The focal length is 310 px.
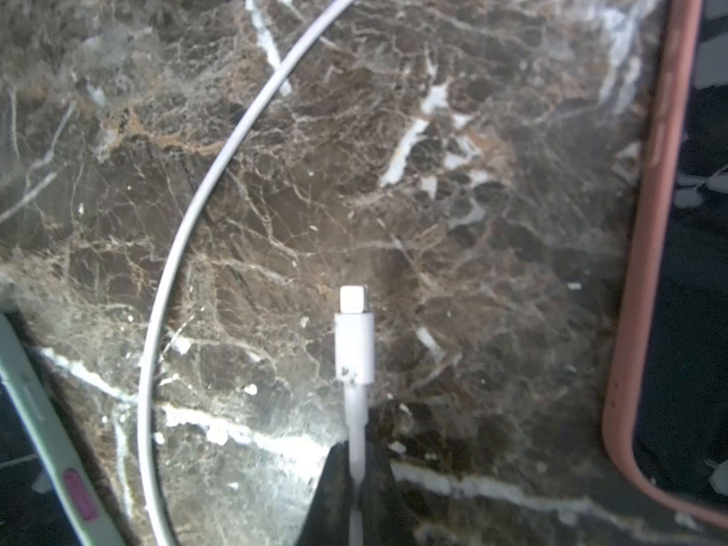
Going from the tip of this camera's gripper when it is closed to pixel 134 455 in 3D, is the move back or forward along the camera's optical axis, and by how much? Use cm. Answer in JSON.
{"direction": "forward", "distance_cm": 2.2}

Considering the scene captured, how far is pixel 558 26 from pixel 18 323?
24.7 centimetres

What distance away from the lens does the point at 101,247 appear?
0.13 metres

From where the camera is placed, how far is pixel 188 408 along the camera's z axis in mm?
113

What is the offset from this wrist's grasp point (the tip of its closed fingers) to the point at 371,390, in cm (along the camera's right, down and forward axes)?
(0.6, -1.6, 0.8)

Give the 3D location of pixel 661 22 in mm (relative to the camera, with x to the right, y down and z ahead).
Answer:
(91, -72, 100)

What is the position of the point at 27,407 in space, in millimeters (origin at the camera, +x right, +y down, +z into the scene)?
(-134, 50, 115)

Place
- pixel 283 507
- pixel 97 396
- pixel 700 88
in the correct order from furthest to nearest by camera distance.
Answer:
pixel 97 396 → pixel 700 88 → pixel 283 507

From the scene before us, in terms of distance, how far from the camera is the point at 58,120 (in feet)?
0.48

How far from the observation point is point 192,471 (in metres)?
0.11

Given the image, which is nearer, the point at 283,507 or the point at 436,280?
the point at 283,507

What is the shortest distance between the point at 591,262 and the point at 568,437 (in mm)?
48

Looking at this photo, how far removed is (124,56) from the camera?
14.2 centimetres

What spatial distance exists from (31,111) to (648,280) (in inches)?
10.43

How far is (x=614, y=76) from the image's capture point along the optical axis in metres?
0.10

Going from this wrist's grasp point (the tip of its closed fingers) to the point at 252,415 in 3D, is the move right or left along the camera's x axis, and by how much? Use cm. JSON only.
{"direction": "left", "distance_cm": 3.7}

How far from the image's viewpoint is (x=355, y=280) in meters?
0.11

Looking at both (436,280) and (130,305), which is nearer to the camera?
(436,280)

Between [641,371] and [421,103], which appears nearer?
[641,371]

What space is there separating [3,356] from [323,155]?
0.16 metres

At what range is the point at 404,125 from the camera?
0.363 ft

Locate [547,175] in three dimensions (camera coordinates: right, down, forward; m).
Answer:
(0.058, -0.029, 0.100)

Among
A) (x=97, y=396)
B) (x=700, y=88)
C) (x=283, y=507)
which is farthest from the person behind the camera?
(x=97, y=396)

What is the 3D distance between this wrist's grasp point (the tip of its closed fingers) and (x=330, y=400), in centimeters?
1.8

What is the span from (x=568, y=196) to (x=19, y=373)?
21.8 centimetres

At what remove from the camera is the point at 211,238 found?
121mm

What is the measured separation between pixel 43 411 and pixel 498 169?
0.638 ft
